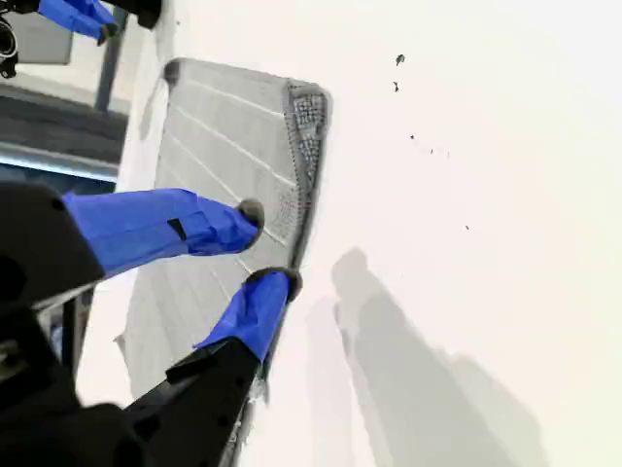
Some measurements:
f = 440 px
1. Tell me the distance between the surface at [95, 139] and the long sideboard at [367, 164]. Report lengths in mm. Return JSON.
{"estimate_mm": null}
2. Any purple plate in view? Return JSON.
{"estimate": false}
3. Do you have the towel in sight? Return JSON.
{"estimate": true}
